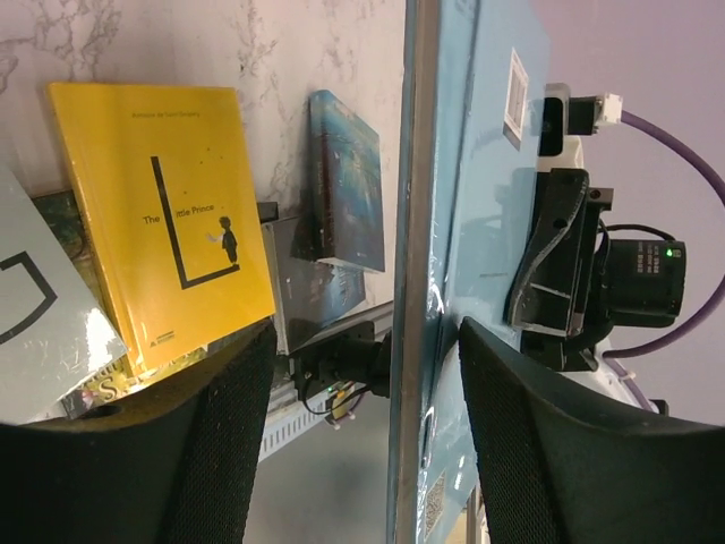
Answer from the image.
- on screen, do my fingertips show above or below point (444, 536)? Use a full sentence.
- The fingertips appear above point (444, 536) in the shot.
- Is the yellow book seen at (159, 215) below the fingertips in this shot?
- No.
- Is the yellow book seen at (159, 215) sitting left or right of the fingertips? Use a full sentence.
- Relative to the end effector, the yellow book seen at (159, 215) falls on the left.
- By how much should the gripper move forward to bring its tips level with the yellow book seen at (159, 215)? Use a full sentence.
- The approach depth from the fingertips to the yellow book seen at (159, 215) is about 177 mm.
